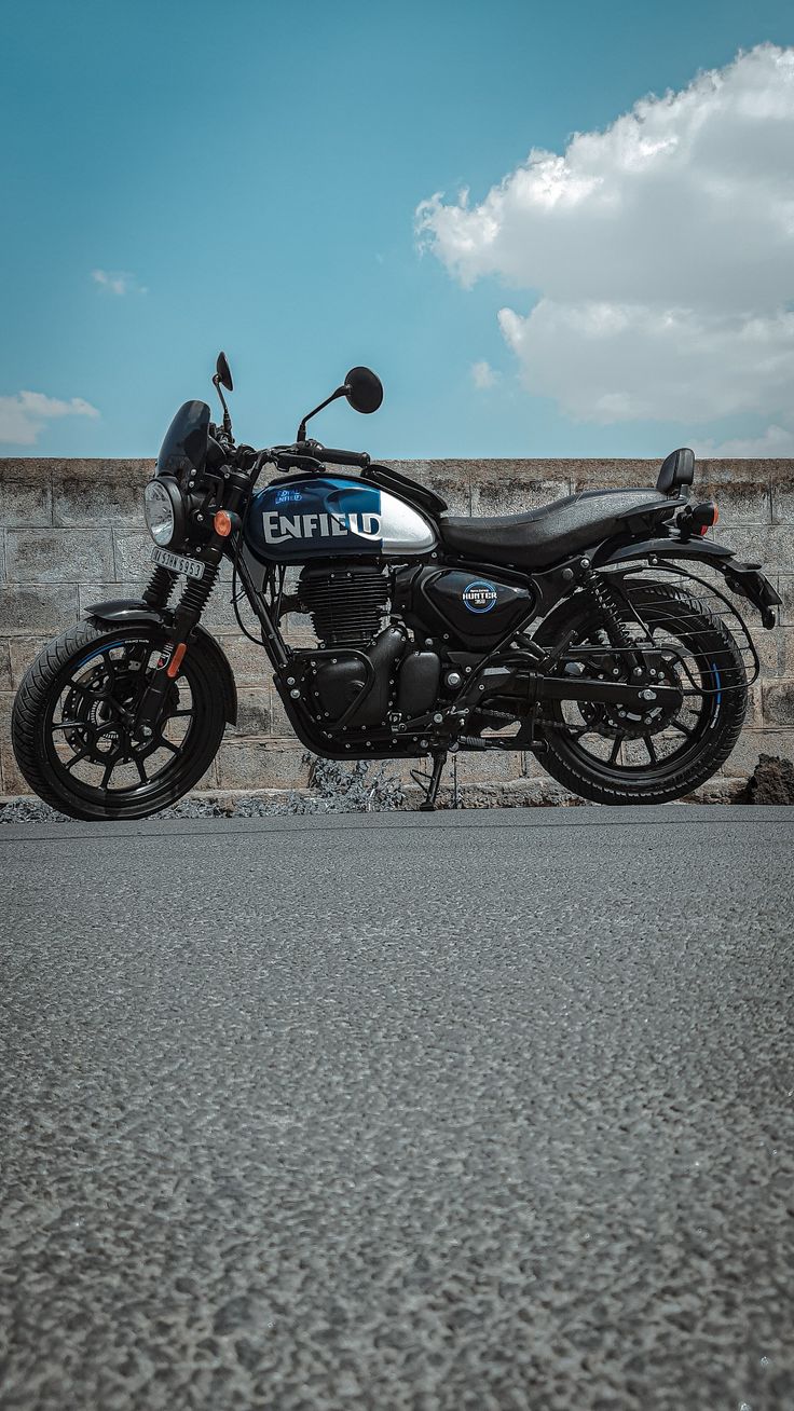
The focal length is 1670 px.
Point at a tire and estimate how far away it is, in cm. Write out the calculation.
Location: (701, 731)
Endpoints: (597, 802), (698, 601)
Size in the image = √((698 − 597)² + (802 − 601)²) = 225 px
Real size ≈ 61.6 cm
Depth = focal length × real size ÷ size in the image = 1670 × 61.6 ÷ 225 = 457.2 cm
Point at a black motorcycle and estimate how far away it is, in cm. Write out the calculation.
Location: (402, 630)
Endpoints: (41, 652), (775, 618)
Size in the image = √((775 − 41)² + (652 − 618)²) = 735 px
Real size ≈ 193.0 cm
Depth = focal length × real size ÷ size in the image = 1670 × 193.0 ÷ 735 = 438.5 cm
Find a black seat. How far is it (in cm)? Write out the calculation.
Location: (546, 526)
Endpoints: (448, 549), (667, 501)
Size in the image = √((667 − 448)² + (549 − 501)²) = 224 px
Real size ≈ 59.8 cm
Depth = focal length × real size ÷ size in the image = 1670 × 59.8 ÷ 224 = 445.8 cm
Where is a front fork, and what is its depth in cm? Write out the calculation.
Location: (177, 632)
Endpoints: (140, 738), (214, 535)
Size in the image = √((214 − 140)² + (738 − 535)²) = 216 px
Real size ≈ 56.1 cm
Depth = focal length × real size ÷ size in the image = 1670 × 56.1 ÷ 216 = 433.7 cm
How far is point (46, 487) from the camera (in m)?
5.582
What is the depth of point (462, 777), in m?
5.623
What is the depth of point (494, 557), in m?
4.421
